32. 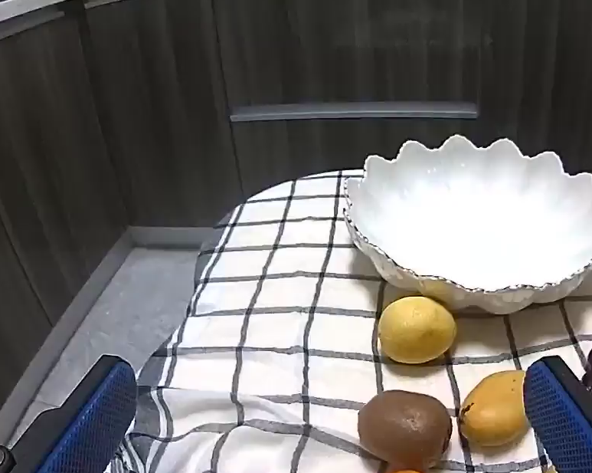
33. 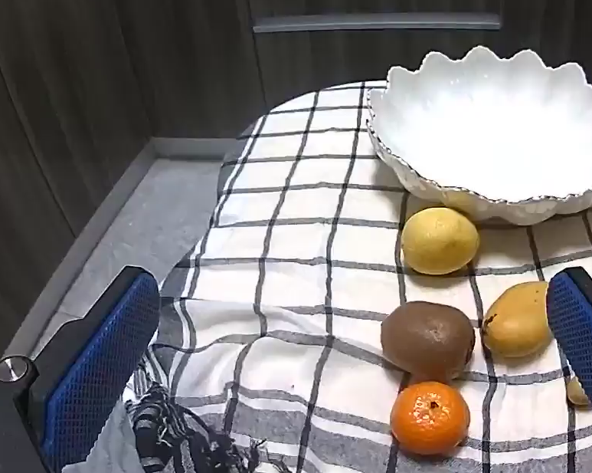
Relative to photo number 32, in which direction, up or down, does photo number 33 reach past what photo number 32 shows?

down

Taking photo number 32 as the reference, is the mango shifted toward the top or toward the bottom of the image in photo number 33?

toward the top

